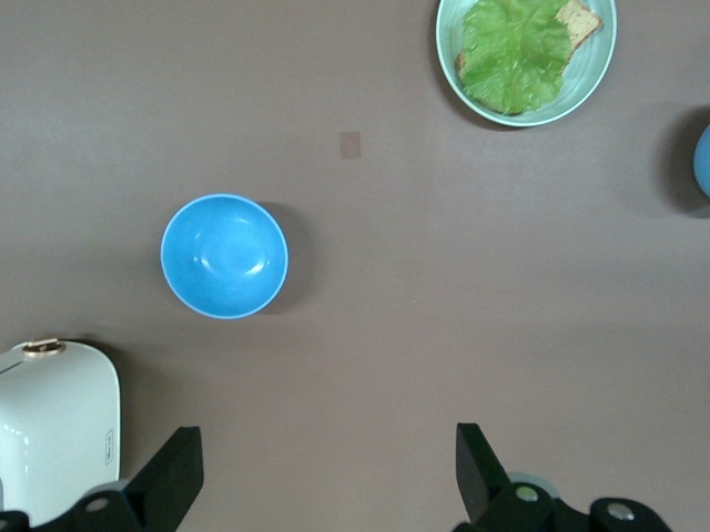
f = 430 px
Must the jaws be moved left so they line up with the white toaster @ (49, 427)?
Yes

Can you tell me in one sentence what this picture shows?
My dark gripper fingers are over a grey-brown surface with an empty blue bowl, a pale green dish holding bread and lettuce, and part of a white appliance that looks like a toaster.

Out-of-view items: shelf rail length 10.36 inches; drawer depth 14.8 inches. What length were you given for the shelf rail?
10.36 inches

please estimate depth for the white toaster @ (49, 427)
The image puts the white toaster @ (49, 427) at a depth of 15.8 in.

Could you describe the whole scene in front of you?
I'm looking down at a plain grey-brown surface, with an empty blue bowl left of centre and a pale green dish of lettuce on bread at the top. A white, rounded appliance that looks like a toaster is cut off at the lower left, and a bit of another blue object shows at the right edge. My two black gripper fingers reach in from the bottom.

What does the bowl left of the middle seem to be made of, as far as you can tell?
Smooth, shiny plastic, it seems

